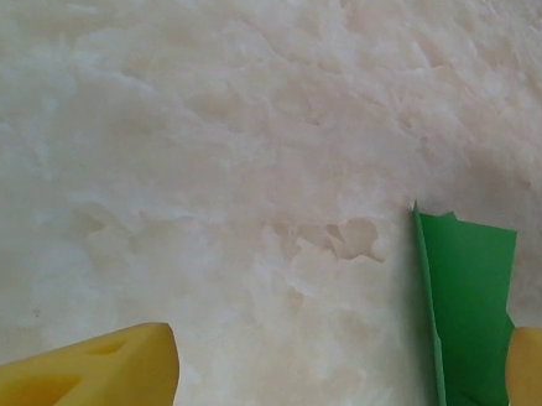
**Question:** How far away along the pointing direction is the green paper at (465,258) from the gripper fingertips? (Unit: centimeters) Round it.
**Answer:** Approximately 18 cm.

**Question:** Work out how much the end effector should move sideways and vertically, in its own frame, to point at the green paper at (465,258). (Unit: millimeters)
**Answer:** Shift 77 mm right and 108 mm down.

